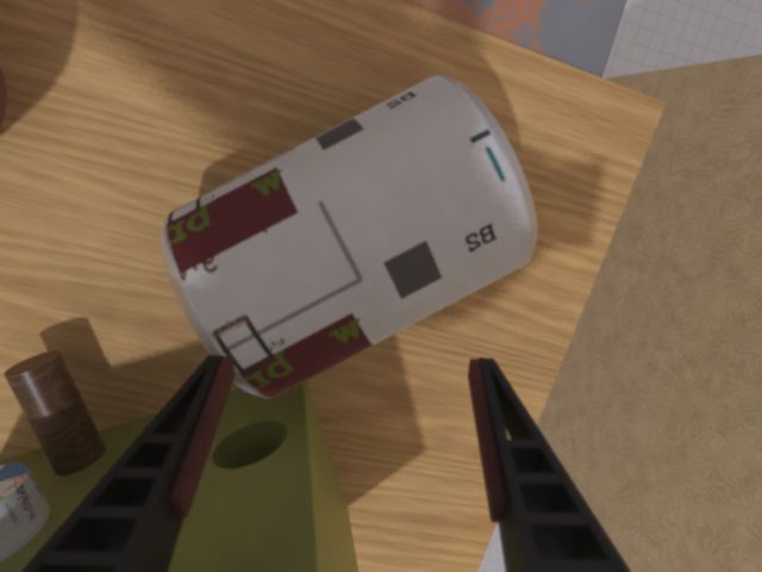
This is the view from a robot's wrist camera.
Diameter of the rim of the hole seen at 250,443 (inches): 1 inch
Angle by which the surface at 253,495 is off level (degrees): 90 deg
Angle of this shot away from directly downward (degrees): 19 deg
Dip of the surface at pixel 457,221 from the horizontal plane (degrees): 1 deg
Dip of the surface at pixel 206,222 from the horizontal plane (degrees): 56 deg
